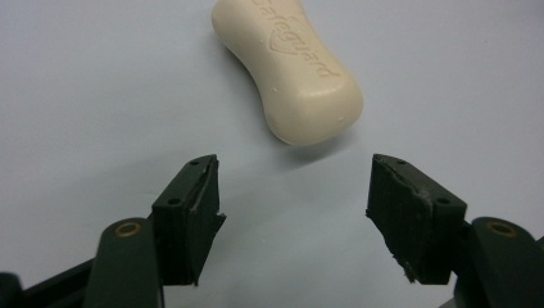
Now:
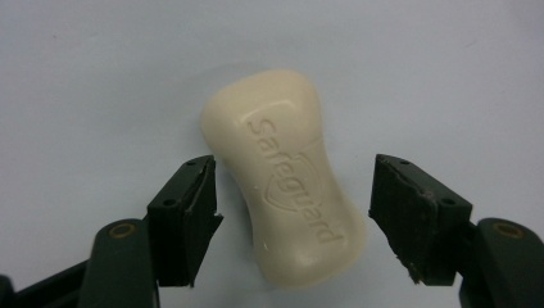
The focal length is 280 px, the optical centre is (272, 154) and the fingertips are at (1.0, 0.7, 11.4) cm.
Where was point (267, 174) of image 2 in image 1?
[269, 29]
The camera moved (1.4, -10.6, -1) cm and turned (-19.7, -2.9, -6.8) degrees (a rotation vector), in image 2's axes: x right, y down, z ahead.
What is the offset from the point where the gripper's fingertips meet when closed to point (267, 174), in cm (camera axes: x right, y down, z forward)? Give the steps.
Same point in image 1: (269, 29)
Lens distortion: small
Corrected for the turn = (269, 29) rotated by (19.7, 2.9, 6.8) degrees = (310, -113)
Parallax in y = -113 − 174 = -287 px
Pixels from centre = -113 − 154 = -267 px
Depth = (focal length × move down − pixels from centre × move ahead) / parallax = (280 × (-10.6) − (-267) × (-1)) / (-287) = (-2968 − 267) / (-287) = -3235 / (-287) = 11.3 cm
Right of the camera = (x − centre x) × depth / focal length = (267 − 272) × 11.3 / 280 = -0.2 cm
Down from the camera = (y − centre y) × depth / focal length = (174 − 154) × 11.3 / 280 = 0.8 cm
Offset = (right, down, depth) − fingertips = (-0.2, 0.8, 11.3) − (1.0, 0.7, 11.4) = (-1.2, 0.1, -0.1) cm
Between the fingers? yes
